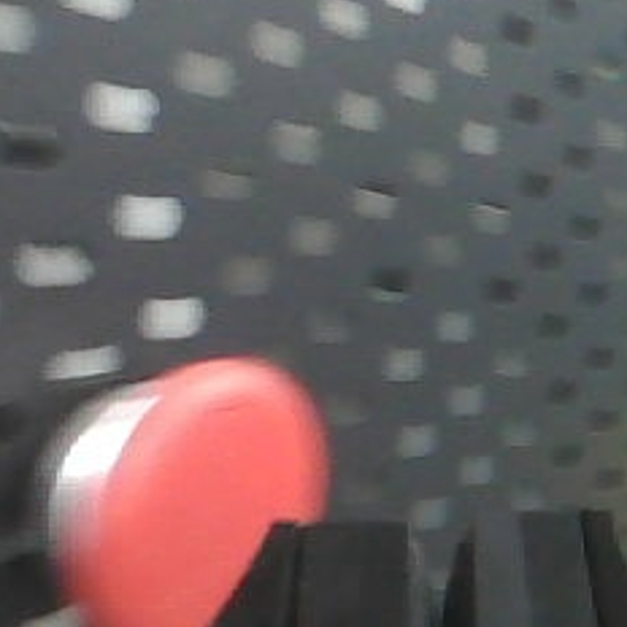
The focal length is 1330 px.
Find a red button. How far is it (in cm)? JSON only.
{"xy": [225, 455], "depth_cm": 18.4}
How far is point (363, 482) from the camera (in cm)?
23.3
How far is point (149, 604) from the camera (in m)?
0.176
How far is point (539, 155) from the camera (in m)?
0.265
